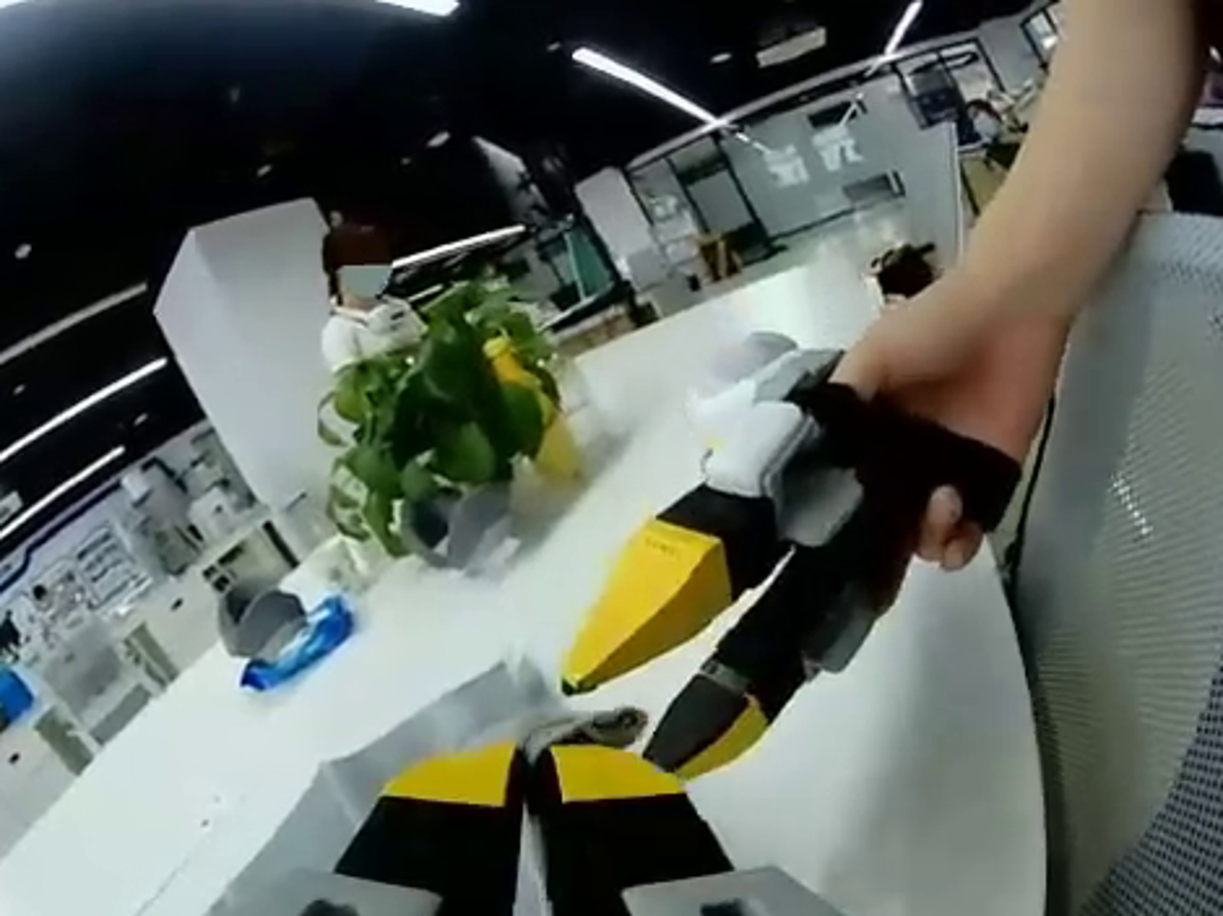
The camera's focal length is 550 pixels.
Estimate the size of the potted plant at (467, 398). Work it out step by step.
Real size ~ 38.3 cm
Edge pixels: (329, 502), (548, 339)
Size in the image = sqrt((548 - 329)**2 + (502 - 339)**2) = 273 px
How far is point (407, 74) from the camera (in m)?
2.680
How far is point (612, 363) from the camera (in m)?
1.398
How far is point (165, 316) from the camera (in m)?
3.289
